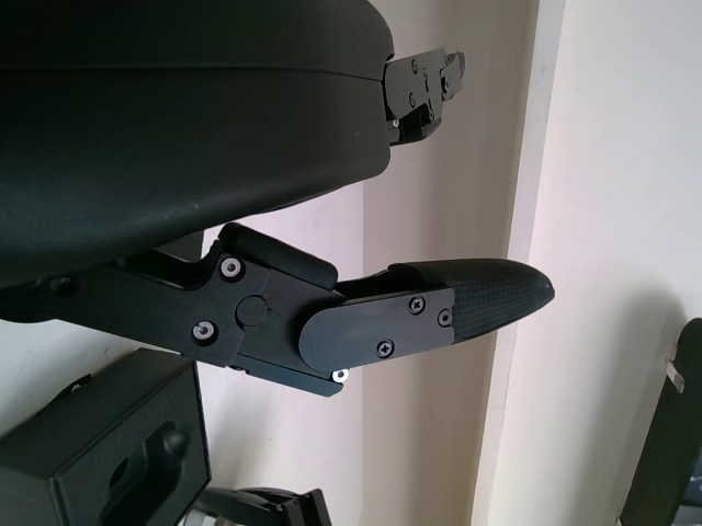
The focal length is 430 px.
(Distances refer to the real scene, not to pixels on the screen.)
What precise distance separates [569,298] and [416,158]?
0.25 m

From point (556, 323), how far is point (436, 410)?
0.669 ft

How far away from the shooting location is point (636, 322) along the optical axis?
20.05 inches

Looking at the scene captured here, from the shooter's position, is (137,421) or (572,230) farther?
(572,230)

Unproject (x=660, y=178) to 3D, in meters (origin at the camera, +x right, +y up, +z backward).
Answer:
(0.324, 0.084, -0.445)

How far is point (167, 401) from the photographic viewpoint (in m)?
0.17

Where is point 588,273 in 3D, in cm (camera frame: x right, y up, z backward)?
(27.9, -1.7, -50.1)

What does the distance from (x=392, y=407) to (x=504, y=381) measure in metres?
0.17

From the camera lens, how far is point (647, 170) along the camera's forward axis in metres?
0.45

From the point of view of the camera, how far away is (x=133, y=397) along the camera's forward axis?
0.15 meters

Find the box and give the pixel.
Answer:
[121, 450]

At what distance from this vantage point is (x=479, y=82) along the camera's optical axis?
0.46 meters

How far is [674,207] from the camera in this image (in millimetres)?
452

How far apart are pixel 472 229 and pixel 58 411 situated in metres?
0.46

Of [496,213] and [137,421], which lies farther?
[496,213]

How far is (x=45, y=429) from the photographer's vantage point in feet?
0.46

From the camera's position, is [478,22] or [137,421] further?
[478,22]

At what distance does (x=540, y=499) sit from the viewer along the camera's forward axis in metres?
0.65
